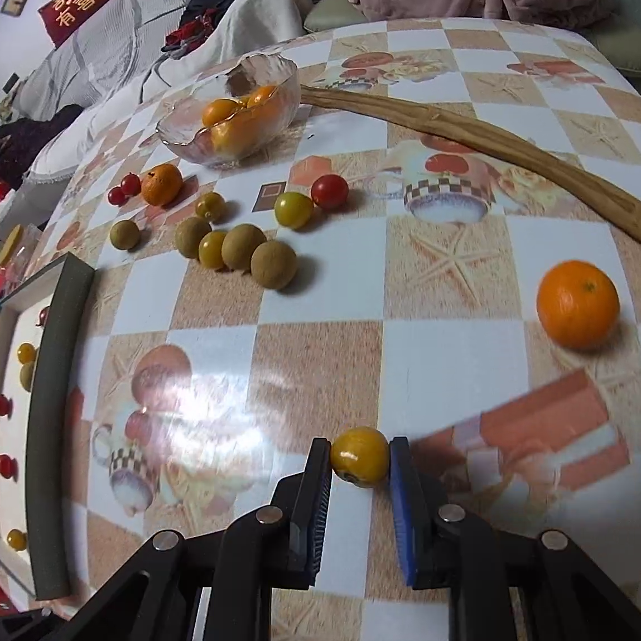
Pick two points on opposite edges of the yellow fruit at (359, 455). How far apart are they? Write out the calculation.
True size ≈ 2.1 cm
Endpoints: (359, 427), (359, 485)
Size in the image = 485 − 427 = 58 px
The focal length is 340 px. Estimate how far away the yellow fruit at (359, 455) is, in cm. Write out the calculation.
Depth = focal length × true size / size in the image = 340 × 2.1 / 58 = 12.3 cm
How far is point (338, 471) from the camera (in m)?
0.12
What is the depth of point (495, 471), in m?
0.13
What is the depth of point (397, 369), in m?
0.15
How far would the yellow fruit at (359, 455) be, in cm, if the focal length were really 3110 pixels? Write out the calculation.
Depth = focal length × true size / size in the image = 3110 × 2.1 / 58 = 112.6 cm
